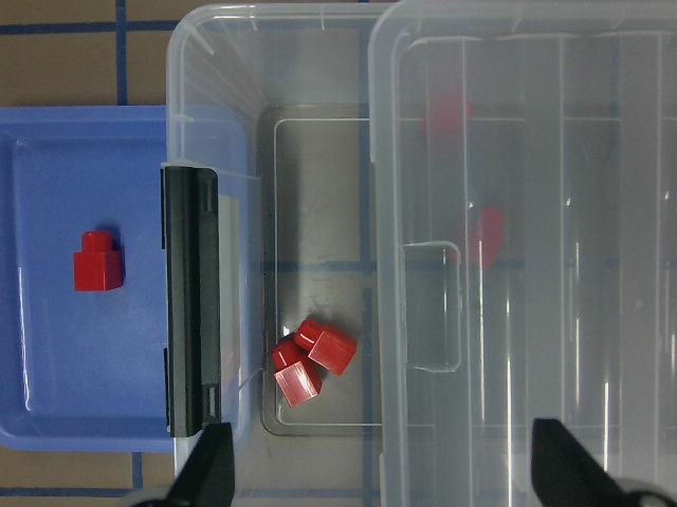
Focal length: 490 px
Quick one: the surface at 18,114 nearer the lens than the surface at 191,269?
(A) No
(B) Yes

(A) No

Calculate the distance from the surface at 208,25 to the surface at 194,196.
(A) 6.2 cm
(B) 11.0 cm
(C) 3.5 cm
(D) 19.6 cm

(B) 11.0 cm

Now determine: the surface at 172,379 or the surface at 31,487, which is farther from the camera?
(A) the surface at 31,487
(B) the surface at 172,379

(A) the surface at 31,487

